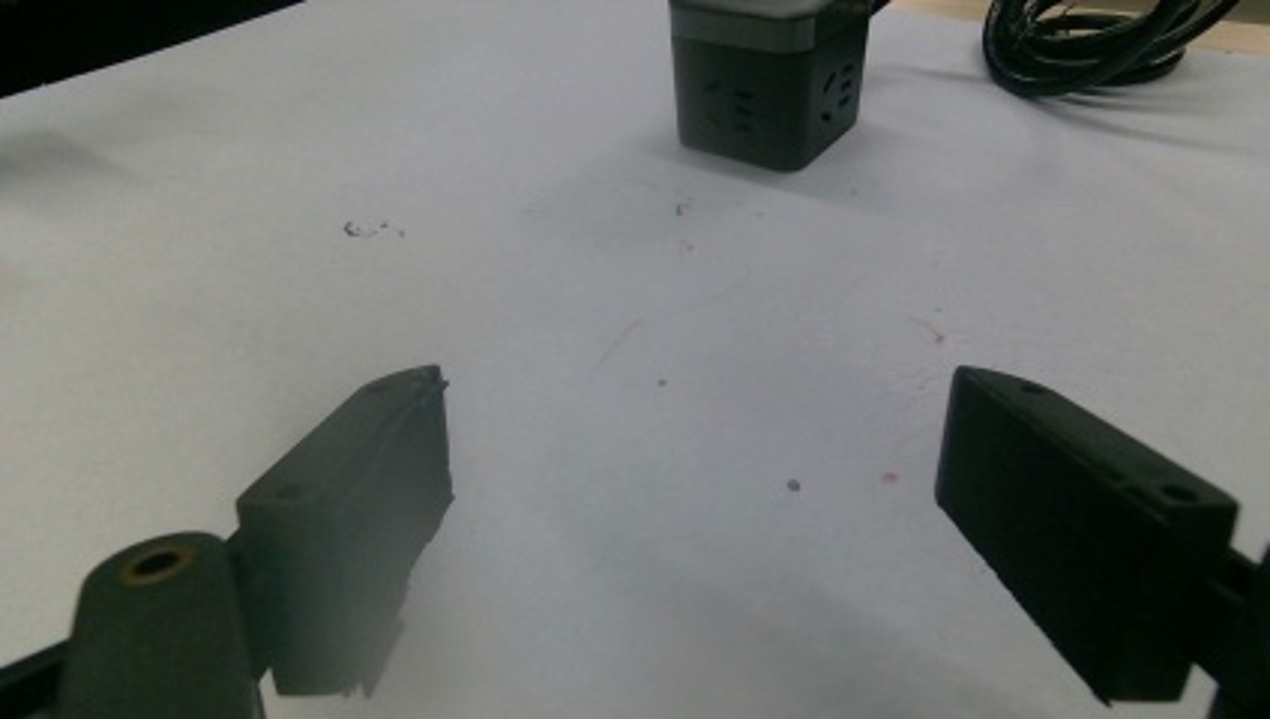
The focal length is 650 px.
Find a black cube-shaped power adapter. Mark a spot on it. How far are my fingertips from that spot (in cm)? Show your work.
Where the fingertips would meet: at (685, 396), depth ≈ 11.2 cm
Black cube-shaped power adapter: at (768, 52), depth ≈ 22.2 cm
Ahead = object depth − fingertip depth = 22.2 − 11.2 = 11.0 cm
Right of the fingertips ≈ 3.7 cm
Down from the fingertips ≈ -11.1 cm
Total distance = √(ahead² + right² + down²) = √(11.0² + 3.7² + (-11.1)²) = 16.1 cm
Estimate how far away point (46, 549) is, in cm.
16.4
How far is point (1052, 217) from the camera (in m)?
0.208
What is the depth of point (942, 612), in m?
0.126
